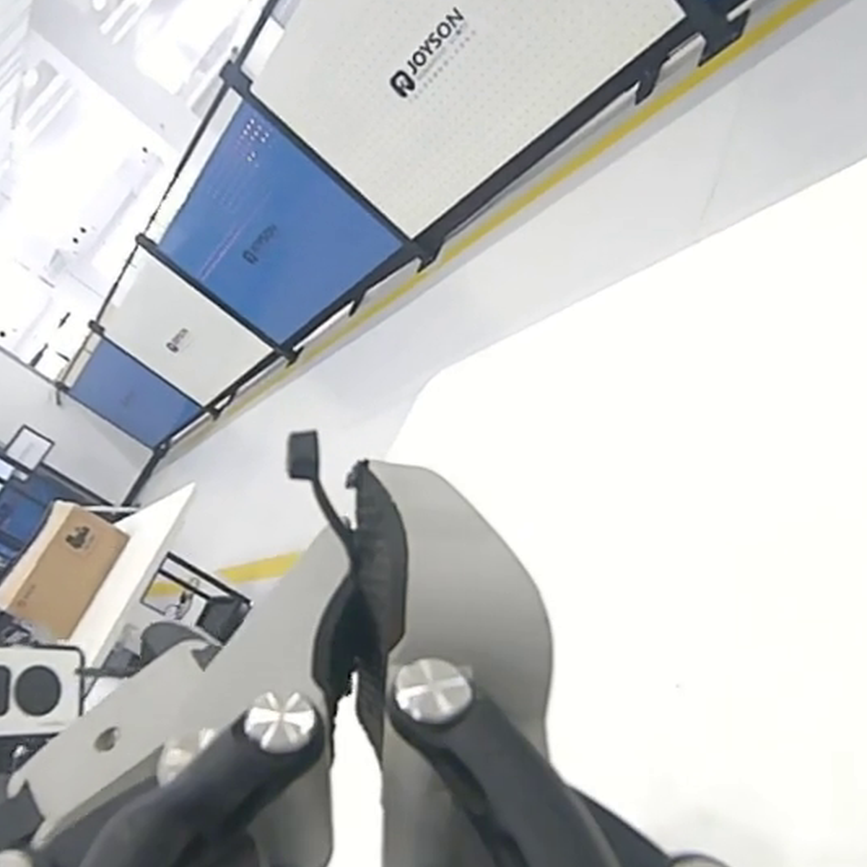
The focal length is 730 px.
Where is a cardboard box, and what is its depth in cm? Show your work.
Position in the image: (60, 570)
Endpoints: (25, 623), (96, 516)
Span in pixels = √((96 − 25)² + (623 − 516)²) = 128 px
Physical span ≈ 29.8 cm
Depth = focal length × physical span ÷ span in pixels = 730 × 29.8 ÷ 128 = 170.0 cm
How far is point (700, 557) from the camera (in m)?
0.330
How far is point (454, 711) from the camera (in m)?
0.085
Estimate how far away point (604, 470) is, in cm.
42.0
